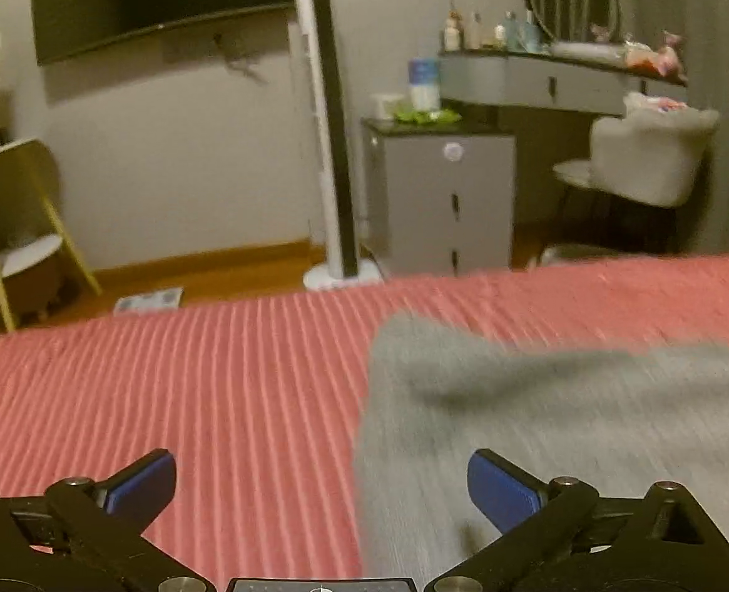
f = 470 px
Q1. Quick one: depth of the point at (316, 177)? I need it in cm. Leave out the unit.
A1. 166.8

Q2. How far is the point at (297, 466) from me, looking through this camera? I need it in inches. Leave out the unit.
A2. 10.6

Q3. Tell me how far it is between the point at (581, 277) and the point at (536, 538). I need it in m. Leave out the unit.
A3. 0.459

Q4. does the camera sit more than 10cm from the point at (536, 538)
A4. no

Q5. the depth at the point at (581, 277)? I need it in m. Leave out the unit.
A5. 0.477

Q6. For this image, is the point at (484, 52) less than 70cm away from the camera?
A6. no

